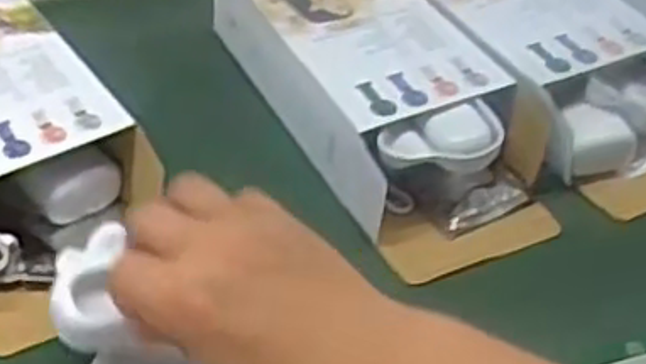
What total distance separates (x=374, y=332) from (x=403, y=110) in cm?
17.9

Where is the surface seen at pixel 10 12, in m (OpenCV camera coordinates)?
(-0.173, -0.094, 0.569)

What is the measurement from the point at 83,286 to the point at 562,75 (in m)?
0.266

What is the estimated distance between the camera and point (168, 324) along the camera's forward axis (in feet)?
1.228

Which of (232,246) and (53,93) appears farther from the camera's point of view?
(53,93)

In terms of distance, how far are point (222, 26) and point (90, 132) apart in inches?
5.97

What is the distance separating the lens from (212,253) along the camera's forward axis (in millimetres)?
376

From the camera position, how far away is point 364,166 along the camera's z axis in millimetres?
504

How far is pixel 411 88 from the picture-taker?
1.712 feet

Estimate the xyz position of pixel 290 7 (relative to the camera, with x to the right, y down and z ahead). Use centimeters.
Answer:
(-1.8, -9.7, 57.3)

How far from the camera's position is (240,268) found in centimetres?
37.1

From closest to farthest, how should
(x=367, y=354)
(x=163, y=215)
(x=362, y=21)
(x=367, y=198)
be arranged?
1. (x=367, y=354)
2. (x=163, y=215)
3. (x=367, y=198)
4. (x=362, y=21)

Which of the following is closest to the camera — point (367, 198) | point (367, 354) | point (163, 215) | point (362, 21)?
point (367, 354)

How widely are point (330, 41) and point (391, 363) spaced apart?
0.246 m

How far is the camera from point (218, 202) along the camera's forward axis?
406mm

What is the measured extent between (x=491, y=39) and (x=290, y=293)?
0.243 m

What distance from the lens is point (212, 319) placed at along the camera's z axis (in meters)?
0.368

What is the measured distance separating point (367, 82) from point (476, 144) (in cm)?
6.5

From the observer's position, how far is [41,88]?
0.519 metres

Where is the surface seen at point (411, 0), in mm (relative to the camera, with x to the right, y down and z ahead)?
(50, -102, 580)

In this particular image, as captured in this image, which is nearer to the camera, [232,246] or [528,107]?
[232,246]

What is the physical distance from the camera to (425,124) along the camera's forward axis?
1.699ft

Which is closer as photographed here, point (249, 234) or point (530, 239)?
point (249, 234)
